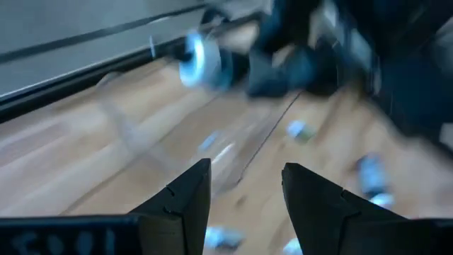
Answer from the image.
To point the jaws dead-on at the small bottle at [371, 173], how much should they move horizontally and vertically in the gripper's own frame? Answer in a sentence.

To face the small bottle at [371, 173] head-on, the hand should translate 0.260 m right and 0.168 m down.

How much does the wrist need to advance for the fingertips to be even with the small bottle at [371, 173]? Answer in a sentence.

Counting only the direction the gripper points, the small bottle at [371, 173] is ahead of the jaw tips by 0.281 m.

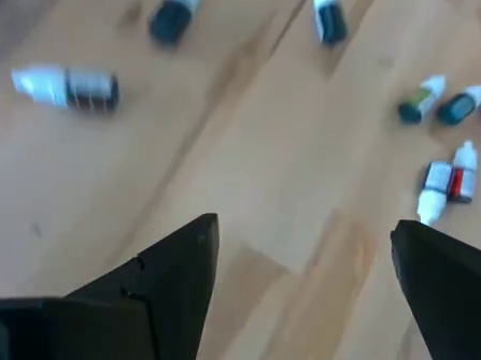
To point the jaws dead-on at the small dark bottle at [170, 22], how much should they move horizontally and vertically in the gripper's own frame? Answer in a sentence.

To face the small dark bottle at [170, 22] head-on, the hand should translate 0.073 m left and 0.068 m up.

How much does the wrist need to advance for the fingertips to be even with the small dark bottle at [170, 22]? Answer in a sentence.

Counting only the direction the gripper points, the small dark bottle at [170, 22] is ahead of the jaw tips by 0.124 m.

